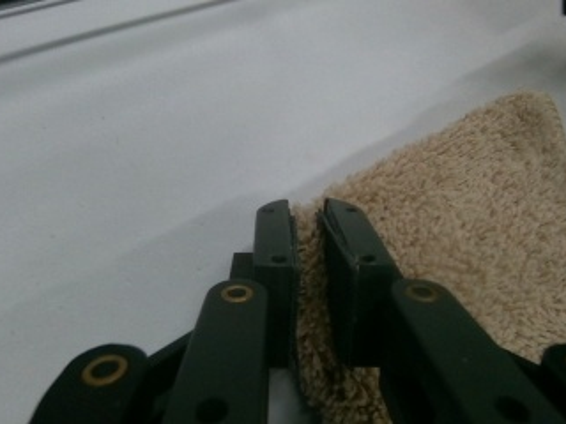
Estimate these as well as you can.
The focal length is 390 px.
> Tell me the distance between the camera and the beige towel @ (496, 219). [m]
approx. 0.118 metres
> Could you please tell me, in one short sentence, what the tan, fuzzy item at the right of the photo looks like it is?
It looks like a towel or washcloth.
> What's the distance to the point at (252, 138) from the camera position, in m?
approx. 0.131 metres
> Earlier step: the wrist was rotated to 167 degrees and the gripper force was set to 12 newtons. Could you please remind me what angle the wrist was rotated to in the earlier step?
It was 167 degrees.
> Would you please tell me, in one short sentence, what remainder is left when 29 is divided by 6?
The remainder is 5.
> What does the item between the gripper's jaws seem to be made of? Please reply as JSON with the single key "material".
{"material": "fabric"}
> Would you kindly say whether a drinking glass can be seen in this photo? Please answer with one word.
No
